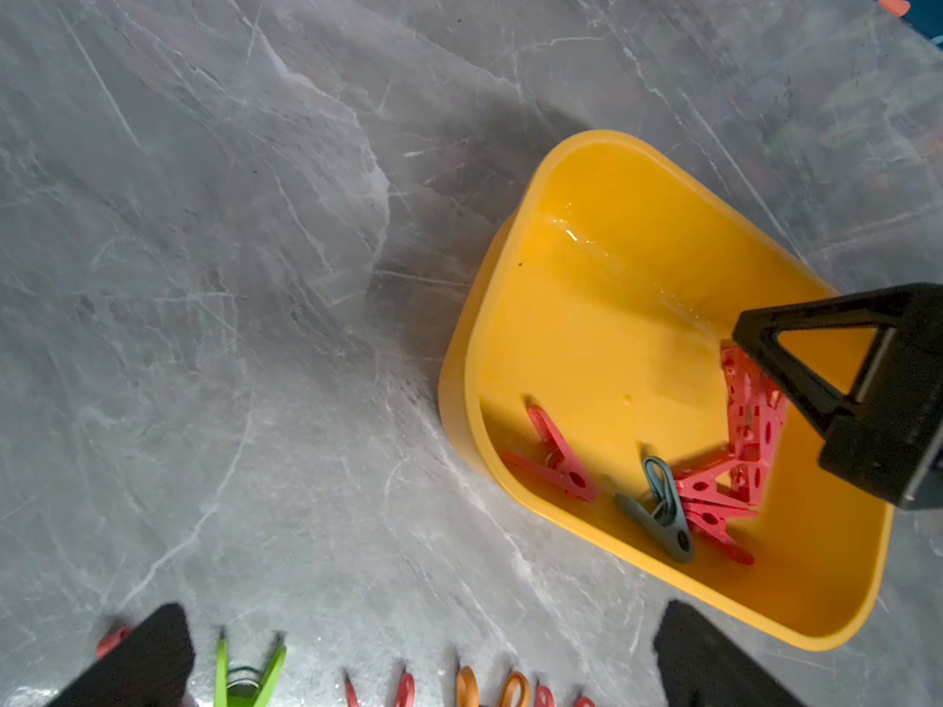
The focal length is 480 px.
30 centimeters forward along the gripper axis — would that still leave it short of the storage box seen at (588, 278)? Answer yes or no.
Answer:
No
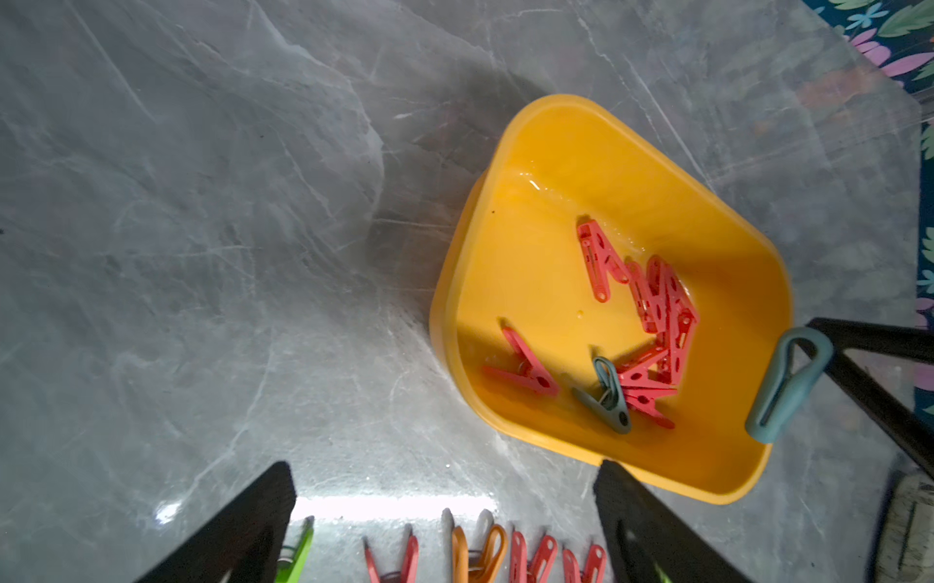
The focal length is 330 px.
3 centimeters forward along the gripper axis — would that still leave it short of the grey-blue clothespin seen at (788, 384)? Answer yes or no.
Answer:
Yes
